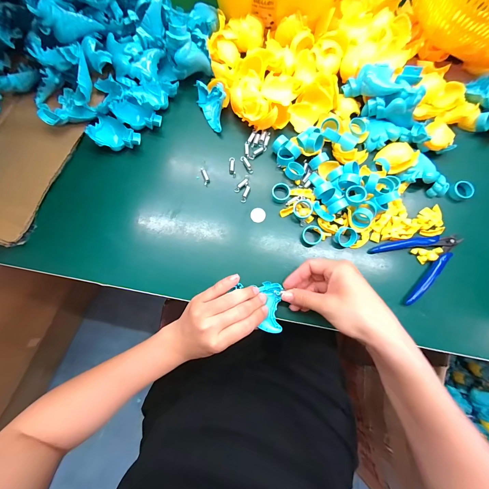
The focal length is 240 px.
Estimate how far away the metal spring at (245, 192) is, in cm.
33.6
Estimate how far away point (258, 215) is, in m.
0.33
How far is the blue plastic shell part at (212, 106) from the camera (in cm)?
34.4
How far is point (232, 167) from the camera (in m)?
0.34
